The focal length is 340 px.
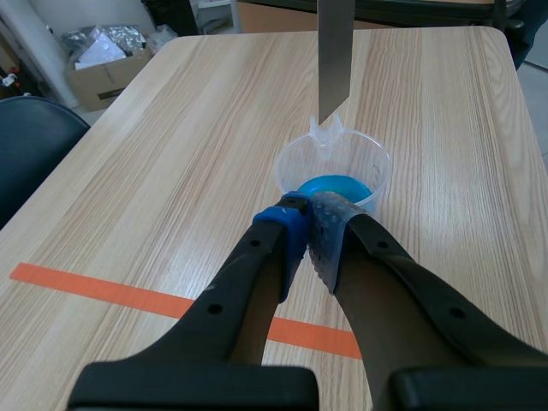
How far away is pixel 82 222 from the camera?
0.394 m

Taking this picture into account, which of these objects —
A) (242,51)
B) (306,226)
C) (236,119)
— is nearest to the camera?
(306,226)

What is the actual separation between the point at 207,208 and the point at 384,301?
322 mm

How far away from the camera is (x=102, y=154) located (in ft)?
1.544

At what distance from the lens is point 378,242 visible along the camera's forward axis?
8.3cm

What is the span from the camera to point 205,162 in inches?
16.86

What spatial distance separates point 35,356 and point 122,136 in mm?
309

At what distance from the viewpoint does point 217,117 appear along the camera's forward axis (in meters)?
0.487

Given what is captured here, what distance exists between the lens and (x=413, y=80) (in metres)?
0.474

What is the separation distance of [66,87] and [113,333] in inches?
89.87

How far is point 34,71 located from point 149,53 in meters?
0.689

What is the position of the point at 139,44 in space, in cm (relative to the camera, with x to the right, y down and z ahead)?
(-84.8, -103.3, 206.7)

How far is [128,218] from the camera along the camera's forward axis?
1.266 feet

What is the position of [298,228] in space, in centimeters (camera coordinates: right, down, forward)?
(0.6, 0.5, 10.1)

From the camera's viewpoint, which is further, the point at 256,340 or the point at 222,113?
the point at 222,113

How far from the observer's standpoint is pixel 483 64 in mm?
474

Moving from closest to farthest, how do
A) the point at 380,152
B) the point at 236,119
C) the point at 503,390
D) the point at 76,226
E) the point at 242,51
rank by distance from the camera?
the point at 503,390
the point at 380,152
the point at 76,226
the point at 236,119
the point at 242,51

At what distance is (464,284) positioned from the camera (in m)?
0.282

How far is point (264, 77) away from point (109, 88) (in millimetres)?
1858

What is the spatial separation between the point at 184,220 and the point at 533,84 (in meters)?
1.785

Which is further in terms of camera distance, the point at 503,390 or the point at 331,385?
the point at 331,385

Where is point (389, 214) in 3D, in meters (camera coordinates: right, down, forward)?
(0.113, 0.003, 0.338)

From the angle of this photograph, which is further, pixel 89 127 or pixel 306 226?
pixel 89 127
